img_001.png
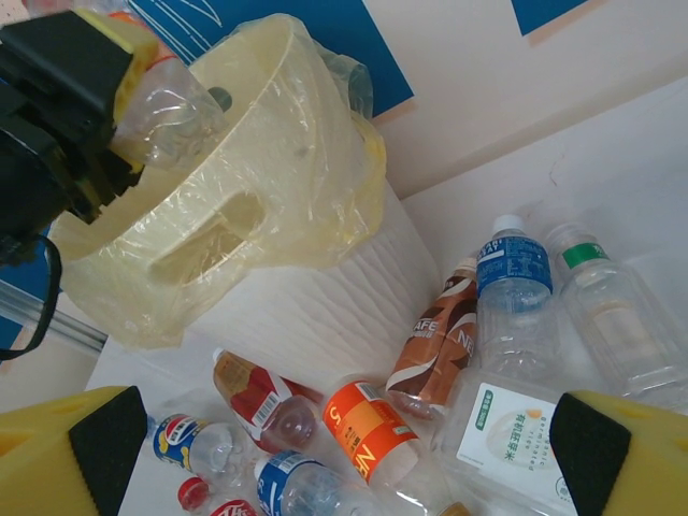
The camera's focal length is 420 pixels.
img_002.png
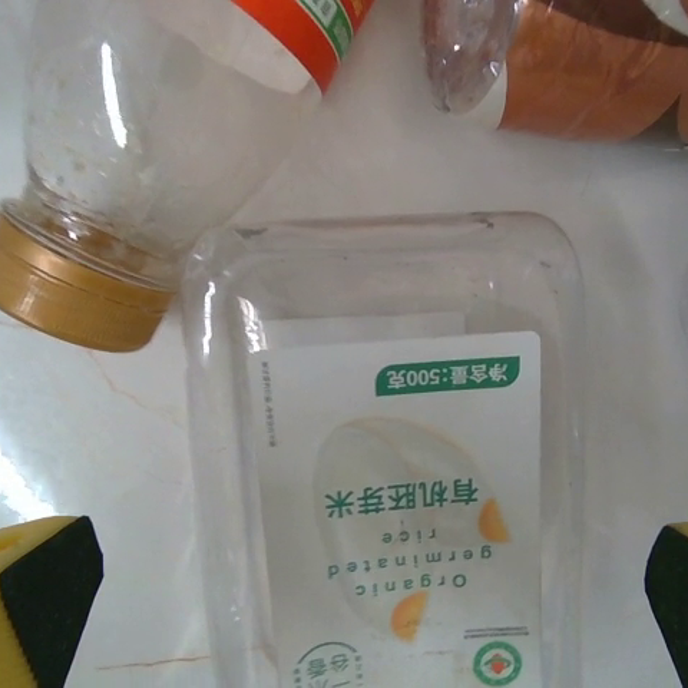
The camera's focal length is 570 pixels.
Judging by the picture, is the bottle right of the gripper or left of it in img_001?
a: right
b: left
a
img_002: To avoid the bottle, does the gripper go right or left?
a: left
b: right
b
